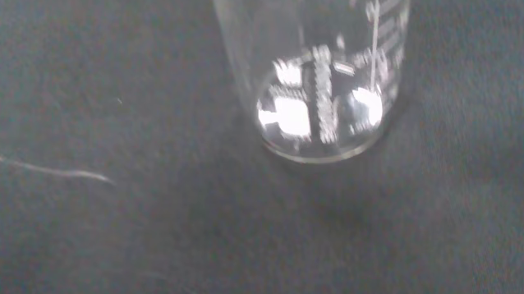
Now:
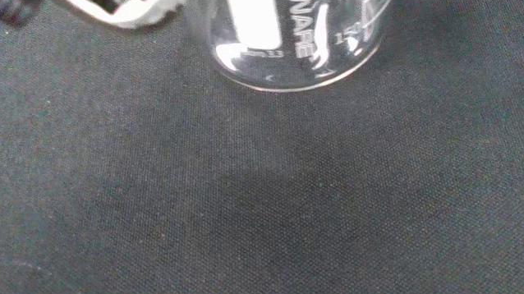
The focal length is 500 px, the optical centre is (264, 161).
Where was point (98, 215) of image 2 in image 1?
[199, 238]
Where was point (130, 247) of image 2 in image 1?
[226, 262]
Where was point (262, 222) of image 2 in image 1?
[324, 244]
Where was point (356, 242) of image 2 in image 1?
[396, 259]
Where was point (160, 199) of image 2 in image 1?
[246, 226]
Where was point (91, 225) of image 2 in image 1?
[195, 245]
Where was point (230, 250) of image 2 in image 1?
[302, 265]
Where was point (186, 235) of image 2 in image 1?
[267, 253]
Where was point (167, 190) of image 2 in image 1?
[251, 219]
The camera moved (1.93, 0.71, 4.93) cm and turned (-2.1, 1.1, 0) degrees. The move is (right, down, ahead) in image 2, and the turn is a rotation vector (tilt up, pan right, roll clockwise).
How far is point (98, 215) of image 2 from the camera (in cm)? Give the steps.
Same point in image 1: (199, 238)
Lens distortion: small
Without the rotation = (199, 238) rotated by (2.1, -1.1, 0) degrees = (190, 220)
Parallax in x = 190 - 98 = 92 px
Pixels from centre = 190 - 264 = -74 px
Depth = (focal length × move right - pixels from centre × move ahead) / parallax = (500 × 1.93 - (-74) × 4.93) / 92 = (965 - (-364.82)) / 92 = 1329.82 / 92 = 14.5 cm
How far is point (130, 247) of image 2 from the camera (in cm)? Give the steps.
Same point in image 1: (226, 262)
Lens distortion: small
Without the rotation = (226, 262) rotated by (2.1, -1.1, 0) degrees = (217, 243)
Parallax in x = 217 - 130 = 87 px
Pixels from centre = 217 - 264 = -47 px
Depth = (focal length × move right - pixels from centre × move ahead) / parallax = (500 × 1.93 - (-47) × 4.93) / 87 = (965 - (-231.71)) / 87 = 1196.71 / 87 = 13.8 cm
